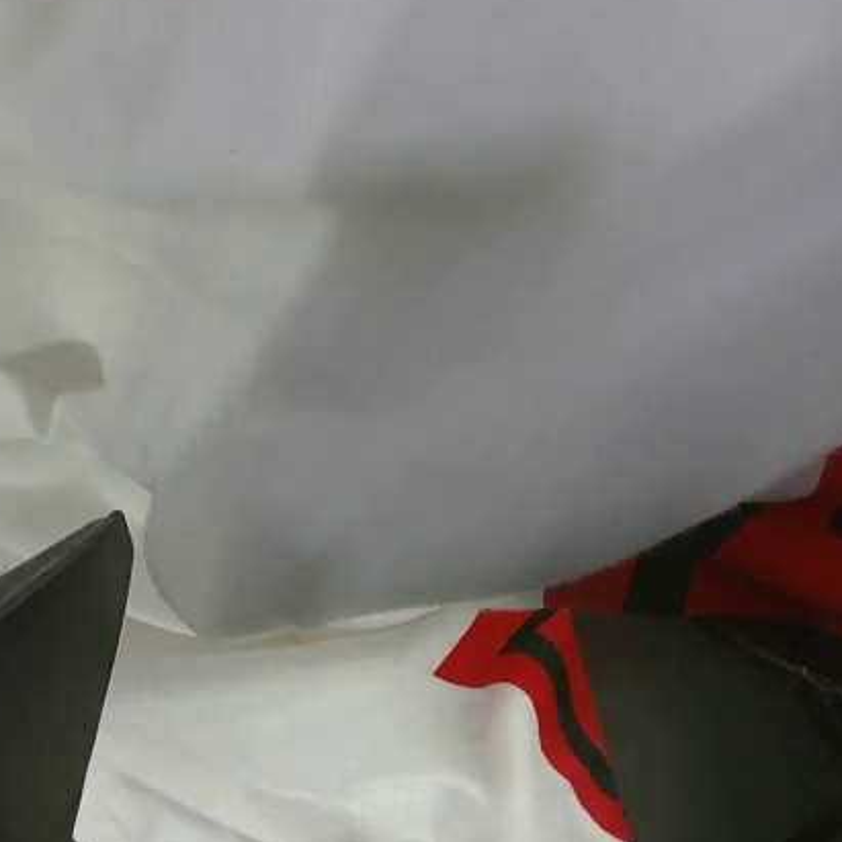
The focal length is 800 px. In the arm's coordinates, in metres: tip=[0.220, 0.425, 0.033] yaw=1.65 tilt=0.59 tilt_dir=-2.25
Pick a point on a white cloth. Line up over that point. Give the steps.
White cloth: pixel (468, 259)
Spot straight below the gripper: (349, 537)
Gap right in the image ≈ 0.015 m
Gap up in the image ≈ 0.052 m
Image right, in the arm's axes = (cos(yaw), sin(yaw)) = (cos(1.65), sin(1.65)) = (-0.079, 0.997)
Image up, in the arm's axes = (-sin(yaw), cos(yaw)) = (-0.997, -0.079)
Move = gap right × image right + gap up × image up = 0.015 × (-0.079, 0.997) + 0.052 × (-0.997, -0.079) = (-0.053, 0.011) m
Target = tip + move = (0.220, 0.425) + (-0.053, 0.011) = (0.167, 0.436) m
Length of the move = √((-0.053)² + 0.011²) = 0.054 m
Lined up before moving (within 0.02 m)? 0.054 ≥ 0.02, so no
